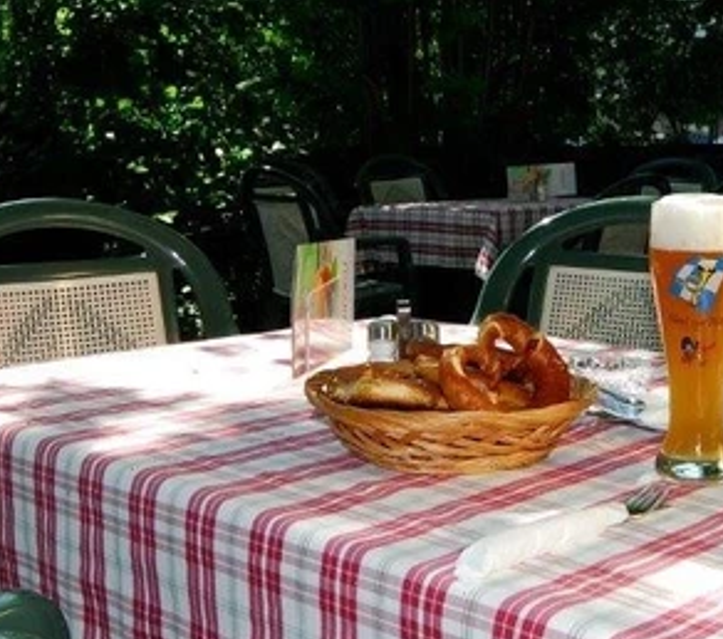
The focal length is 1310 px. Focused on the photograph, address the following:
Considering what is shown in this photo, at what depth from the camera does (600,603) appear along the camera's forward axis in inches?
36.0

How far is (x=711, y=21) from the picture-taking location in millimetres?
8245

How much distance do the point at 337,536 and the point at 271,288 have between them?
4.47 metres

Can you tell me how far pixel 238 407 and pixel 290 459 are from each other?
10.0 inches

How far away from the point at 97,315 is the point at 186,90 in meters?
5.37

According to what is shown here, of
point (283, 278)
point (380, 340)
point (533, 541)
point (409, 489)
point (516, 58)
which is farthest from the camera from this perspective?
point (516, 58)

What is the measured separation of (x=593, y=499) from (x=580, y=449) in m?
0.18

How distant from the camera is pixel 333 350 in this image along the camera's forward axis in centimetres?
175

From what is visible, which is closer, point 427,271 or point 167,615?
point 167,615

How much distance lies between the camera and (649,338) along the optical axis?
2.17 meters

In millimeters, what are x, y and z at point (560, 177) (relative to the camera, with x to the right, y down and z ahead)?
(929, -664, 6013)

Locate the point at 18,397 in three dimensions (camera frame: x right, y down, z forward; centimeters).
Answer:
(-40, 9, 162)

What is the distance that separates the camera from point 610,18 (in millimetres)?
8082

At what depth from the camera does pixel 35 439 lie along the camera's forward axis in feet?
4.65

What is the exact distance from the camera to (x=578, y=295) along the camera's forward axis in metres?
2.22

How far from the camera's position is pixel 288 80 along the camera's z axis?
771 centimetres

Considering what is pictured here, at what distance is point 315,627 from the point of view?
1.08 m

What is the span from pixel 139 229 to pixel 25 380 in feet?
2.02

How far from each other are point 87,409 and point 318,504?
18.6 inches

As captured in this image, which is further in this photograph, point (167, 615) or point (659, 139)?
point (659, 139)

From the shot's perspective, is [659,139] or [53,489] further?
[659,139]

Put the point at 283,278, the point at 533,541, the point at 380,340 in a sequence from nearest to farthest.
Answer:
the point at 533,541 → the point at 380,340 → the point at 283,278

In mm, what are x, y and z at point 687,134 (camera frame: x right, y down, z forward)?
(2171, -1228, 8482)
